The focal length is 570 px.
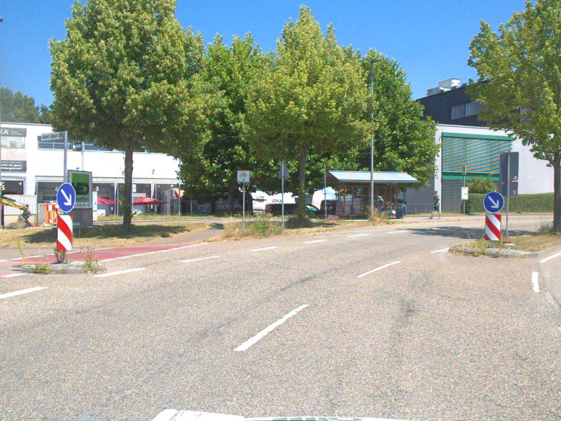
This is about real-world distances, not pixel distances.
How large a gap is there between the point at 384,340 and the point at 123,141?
18.2 m

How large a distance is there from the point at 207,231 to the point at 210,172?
896 centimetres

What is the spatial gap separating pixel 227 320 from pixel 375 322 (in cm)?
195

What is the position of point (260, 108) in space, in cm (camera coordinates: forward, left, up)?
(2385, 85, 409)

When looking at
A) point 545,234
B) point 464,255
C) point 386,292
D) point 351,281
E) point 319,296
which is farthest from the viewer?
point 545,234

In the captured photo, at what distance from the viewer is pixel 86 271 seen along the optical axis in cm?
1147

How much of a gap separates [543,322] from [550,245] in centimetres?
1166

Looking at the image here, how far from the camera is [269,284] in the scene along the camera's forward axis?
10.4 m

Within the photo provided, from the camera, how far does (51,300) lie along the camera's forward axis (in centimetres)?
851

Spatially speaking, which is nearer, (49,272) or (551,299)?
(551,299)

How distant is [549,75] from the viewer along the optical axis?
22.2 metres

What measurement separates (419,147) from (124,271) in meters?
29.2

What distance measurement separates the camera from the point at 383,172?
34924mm

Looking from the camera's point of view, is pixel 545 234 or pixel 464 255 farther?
pixel 545 234

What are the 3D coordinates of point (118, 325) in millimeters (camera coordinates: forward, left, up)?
(6918, 1970, -1328)

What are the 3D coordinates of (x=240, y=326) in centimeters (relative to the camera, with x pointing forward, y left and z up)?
(706, 49, -138)

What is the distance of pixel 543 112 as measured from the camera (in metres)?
20.7

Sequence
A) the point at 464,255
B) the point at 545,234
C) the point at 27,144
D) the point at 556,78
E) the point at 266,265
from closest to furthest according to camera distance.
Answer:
the point at 266,265 < the point at 464,255 < the point at 556,78 < the point at 545,234 < the point at 27,144

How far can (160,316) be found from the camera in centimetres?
752

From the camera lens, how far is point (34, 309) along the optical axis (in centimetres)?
787

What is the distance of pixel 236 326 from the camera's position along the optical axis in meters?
7.07

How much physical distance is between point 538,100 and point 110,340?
19.5 meters

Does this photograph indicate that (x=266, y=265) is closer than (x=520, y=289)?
No
